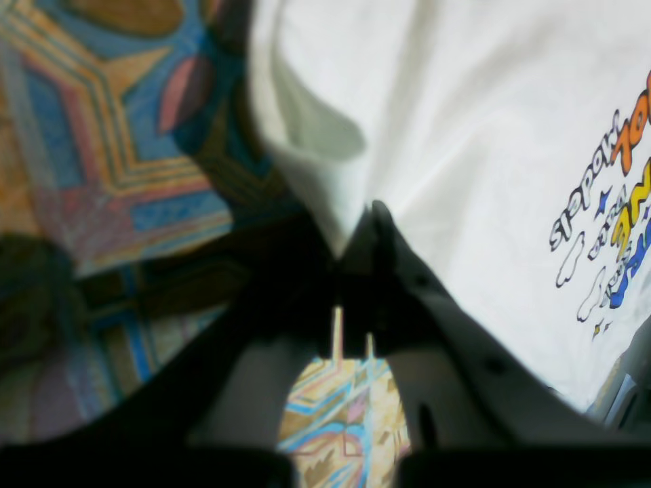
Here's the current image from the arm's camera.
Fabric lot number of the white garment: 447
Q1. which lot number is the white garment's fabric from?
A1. Lot 447

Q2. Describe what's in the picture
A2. A wrist-camera view of dark gripper jaws at the edge of a white garment with colourful printed lettering, lying over a multicoloured patterned surface.

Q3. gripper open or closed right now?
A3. It looks closed, with the tips together at the edge of the white fabric.

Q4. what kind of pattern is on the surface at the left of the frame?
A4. It has a geometric pattern of angular bands and curved shapes in blue, orange, yellow and pink.

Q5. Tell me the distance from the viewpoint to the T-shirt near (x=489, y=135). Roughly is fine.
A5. Depth: 14 centimeters.

